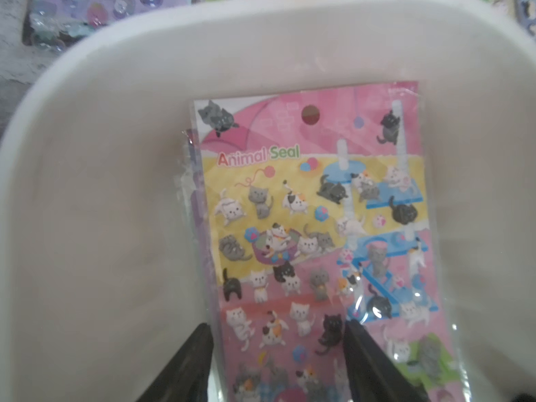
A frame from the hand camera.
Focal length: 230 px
Q: Would you say the pink cat sticker sheet at column 310, row 166 is left or right of the gripper?
A: Right.
Q: How far above or below the gripper's pointing line does the pink cat sticker sheet at column 310, row 166 sit in the in-hand camera? Roughly is fine.
A: Up by 57 millimetres.
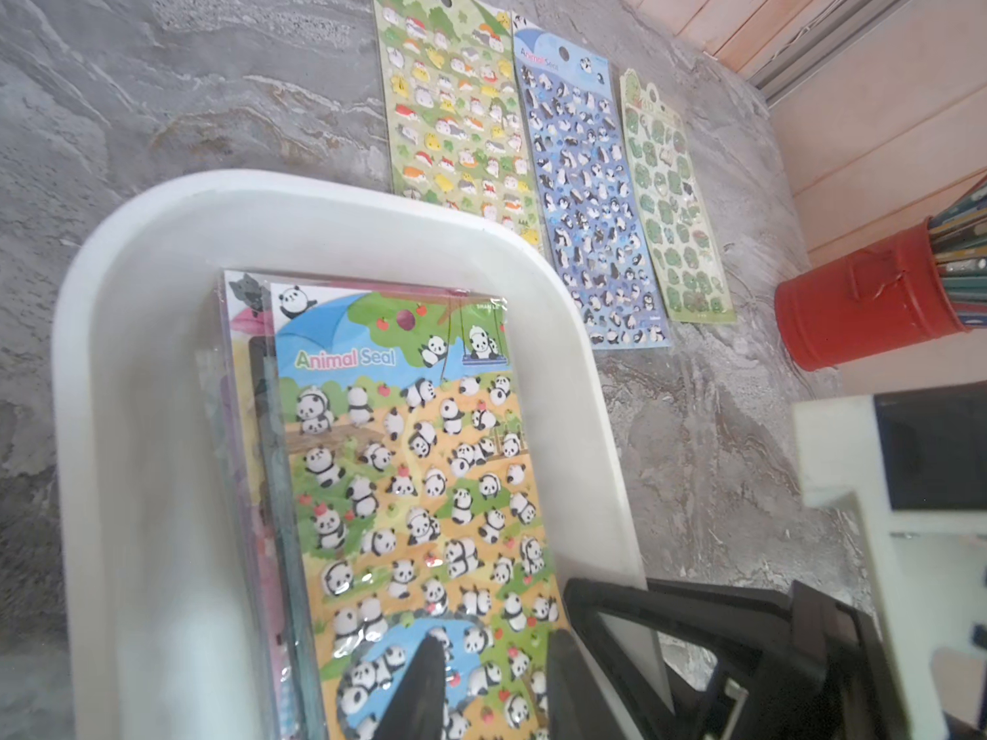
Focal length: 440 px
Q: Would you say the white storage box at column 168, row 716 is left or right of the gripper?
A: Left.
Q: How far above or below the gripper's pointing line does the white storage box at column 168, row 716 sit in the in-hand camera? Roughly is fine.
A: Down by 55 millimetres.
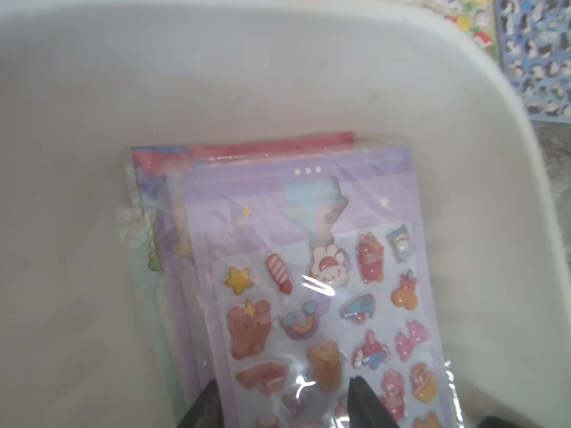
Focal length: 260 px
Q: Would you say the blue penguin sheet at column 558, row 66 is left or right of the gripper?
A: Right.
Q: How far above or below the gripper's pointing line does the blue penguin sheet at column 558, row 66 sit in the in-hand camera? Roughly is fine.
A: Up by 105 millimetres.
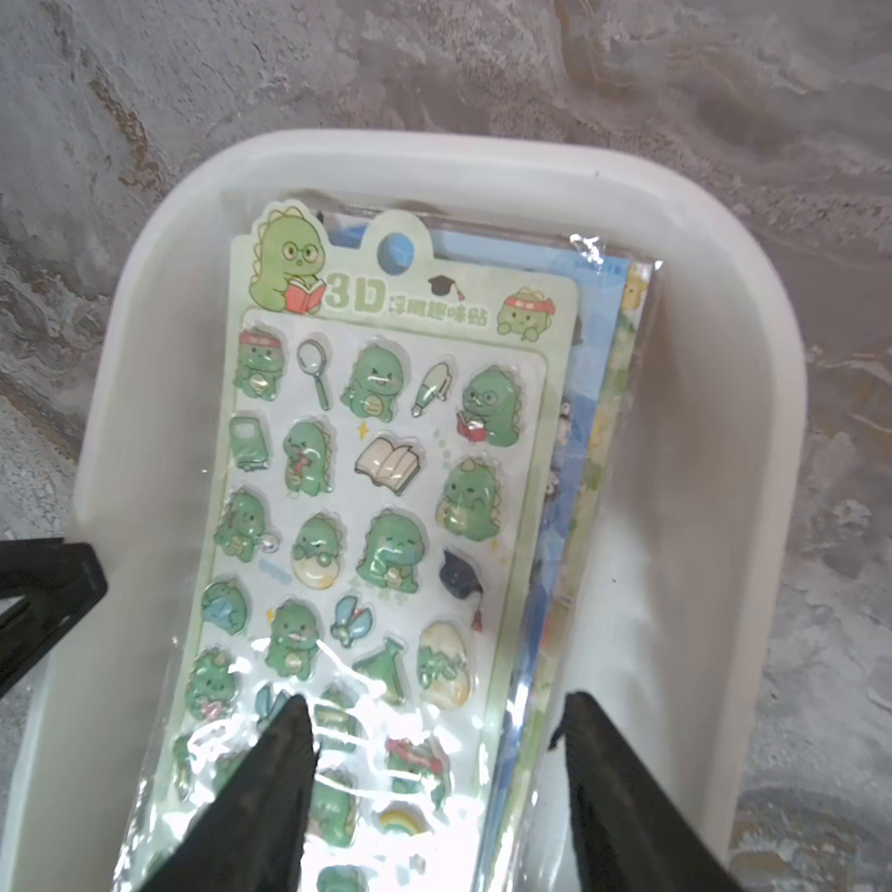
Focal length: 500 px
Q: Would you say the green dinosaur sticker sheet at column 395, row 357 is left or right of the gripper?
A: Left.
Q: How far above or below the gripper's pointing line does the green dinosaur sticker sheet at column 395, row 357 sit in the in-hand camera? Roughly is fine.
A: Up by 49 millimetres.
